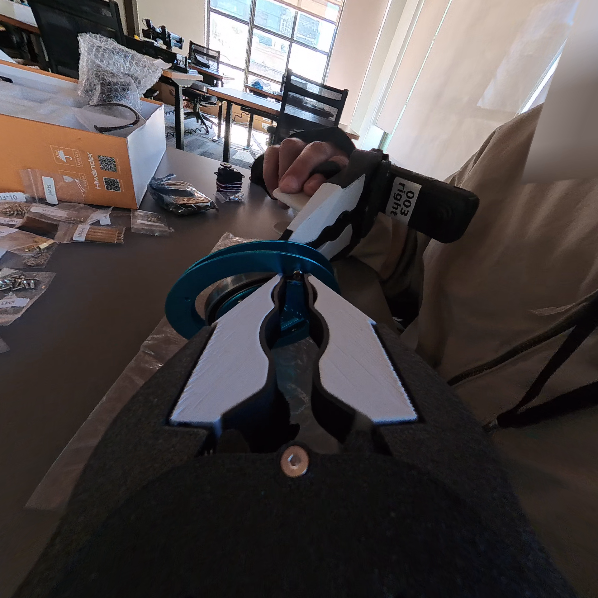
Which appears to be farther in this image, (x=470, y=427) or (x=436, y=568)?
(x=470, y=427)

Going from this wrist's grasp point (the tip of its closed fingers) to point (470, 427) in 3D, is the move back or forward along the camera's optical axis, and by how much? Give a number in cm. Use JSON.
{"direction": "back", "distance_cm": 9.1}

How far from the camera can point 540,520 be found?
0.164 metres

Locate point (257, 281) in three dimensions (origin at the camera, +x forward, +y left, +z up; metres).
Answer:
(0.145, 0.024, 0.010)

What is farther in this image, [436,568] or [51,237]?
[51,237]

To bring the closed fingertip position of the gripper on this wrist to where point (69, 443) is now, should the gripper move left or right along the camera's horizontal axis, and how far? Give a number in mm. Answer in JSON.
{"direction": "left", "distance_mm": 133}

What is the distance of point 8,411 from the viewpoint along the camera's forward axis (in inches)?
5.87

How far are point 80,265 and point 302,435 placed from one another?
263 millimetres

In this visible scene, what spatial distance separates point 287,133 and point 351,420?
2.341 m

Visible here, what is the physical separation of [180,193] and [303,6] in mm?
6268

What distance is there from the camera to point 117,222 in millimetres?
313

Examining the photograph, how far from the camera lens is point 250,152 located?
3606mm

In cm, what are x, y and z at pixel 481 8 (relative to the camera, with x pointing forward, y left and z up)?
(242.1, -176.0, 280.6)

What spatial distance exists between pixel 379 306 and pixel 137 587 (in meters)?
0.326

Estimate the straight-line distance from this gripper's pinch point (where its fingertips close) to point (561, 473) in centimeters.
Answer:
21.5

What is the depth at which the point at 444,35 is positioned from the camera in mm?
2898

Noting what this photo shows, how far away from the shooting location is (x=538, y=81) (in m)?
1.834

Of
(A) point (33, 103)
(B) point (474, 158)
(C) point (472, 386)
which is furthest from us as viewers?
(A) point (33, 103)

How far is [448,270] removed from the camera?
11.53 inches

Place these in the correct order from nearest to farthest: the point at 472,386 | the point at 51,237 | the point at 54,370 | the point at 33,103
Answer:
the point at 54,370 < the point at 472,386 < the point at 51,237 < the point at 33,103

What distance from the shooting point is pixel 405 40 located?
3758mm

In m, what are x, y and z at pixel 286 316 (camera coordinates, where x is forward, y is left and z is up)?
(0.173, 0.009, -0.012)

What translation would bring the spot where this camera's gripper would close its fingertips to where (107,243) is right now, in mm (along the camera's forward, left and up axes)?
(128, 214, 47)

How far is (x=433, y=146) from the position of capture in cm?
287.6

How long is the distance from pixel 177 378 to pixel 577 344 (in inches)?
10.13

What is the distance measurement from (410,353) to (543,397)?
7.69 inches

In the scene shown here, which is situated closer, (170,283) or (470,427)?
(470,427)
